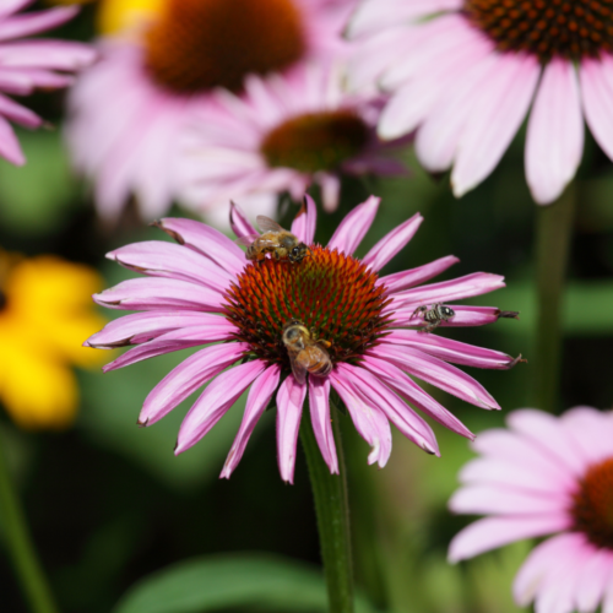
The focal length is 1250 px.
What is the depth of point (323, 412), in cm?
20.6
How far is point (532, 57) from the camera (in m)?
0.287
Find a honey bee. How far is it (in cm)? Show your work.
Position in the image: (274, 243)
Opposite edges: (239, 238), (309, 250)
Apparent span = sqrt((309 - 239)^2 + (250 - 238)^2) = 71 px
Actual span: about 1.3 cm
Depth = focal length * actual span / apparent span = 1250 * 1.3 / 71 = 22.9 cm
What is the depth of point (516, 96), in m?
0.275
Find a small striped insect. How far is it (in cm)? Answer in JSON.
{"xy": [433, 315], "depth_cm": 22.1}
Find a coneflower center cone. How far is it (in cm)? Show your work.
Position in the image: (310, 303)
Opposite edges: (226, 304), (386, 303)
Apparent span = sqrt((386 - 226)^2 + (304 - 303)^2) = 160 px
Actual span: about 2.9 cm
Depth = focal length * actual span / apparent span = 1250 * 2.9 / 160 = 22.7 cm
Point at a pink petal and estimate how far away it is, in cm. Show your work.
Position in the image: (554, 133)
Opposite edges: (546, 204), (563, 60)
Apparent span = sqrt((563 - 546)^2 + (204 - 60)^2) = 145 px
Actual span: about 3.1 cm
Depth = focal length * actual span / apparent span = 1250 * 3.1 / 145 = 26.7 cm
